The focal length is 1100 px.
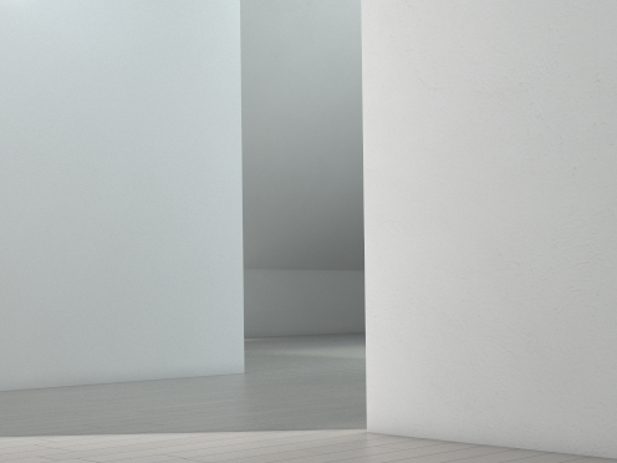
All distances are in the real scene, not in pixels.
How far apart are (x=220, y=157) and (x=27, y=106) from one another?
5.02ft

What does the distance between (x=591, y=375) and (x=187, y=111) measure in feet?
14.1

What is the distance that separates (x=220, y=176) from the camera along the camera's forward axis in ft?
24.6

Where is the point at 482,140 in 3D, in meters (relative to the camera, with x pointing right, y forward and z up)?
(0.60, 3.89, 0.31)

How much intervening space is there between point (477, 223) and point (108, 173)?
347 centimetres

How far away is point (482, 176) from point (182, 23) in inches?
154

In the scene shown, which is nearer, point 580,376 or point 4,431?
point 580,376

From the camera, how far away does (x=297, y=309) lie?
50.2ft

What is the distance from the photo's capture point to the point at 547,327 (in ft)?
12.1

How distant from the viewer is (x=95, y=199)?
265 inches

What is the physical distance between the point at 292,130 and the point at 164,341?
577 centimetres

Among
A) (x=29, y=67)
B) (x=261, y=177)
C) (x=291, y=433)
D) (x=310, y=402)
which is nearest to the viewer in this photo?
(x=291, y=433)

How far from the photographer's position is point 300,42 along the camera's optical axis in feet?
37.0

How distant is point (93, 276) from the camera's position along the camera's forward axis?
6.70m

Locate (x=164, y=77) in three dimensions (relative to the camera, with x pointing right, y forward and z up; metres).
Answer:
(-0.94, 7.19, 1.00)

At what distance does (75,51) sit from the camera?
669 centimetres

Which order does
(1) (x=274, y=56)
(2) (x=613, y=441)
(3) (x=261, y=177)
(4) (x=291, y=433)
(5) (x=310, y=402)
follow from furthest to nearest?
(3) (x=261, y=177)
(1) (x=274, y=56)
(5) (x=310, y=402)
(4) (x=291, y=433)
(2) (x=613, y=441)

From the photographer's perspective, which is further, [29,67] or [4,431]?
[29,67]

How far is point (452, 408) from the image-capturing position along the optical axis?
12.9 ft

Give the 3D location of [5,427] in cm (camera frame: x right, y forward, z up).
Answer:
(-123, 439, -80)

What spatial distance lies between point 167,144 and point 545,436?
4092mm

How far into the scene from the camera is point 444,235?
3979mm

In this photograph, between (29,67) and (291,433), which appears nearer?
(291,433)
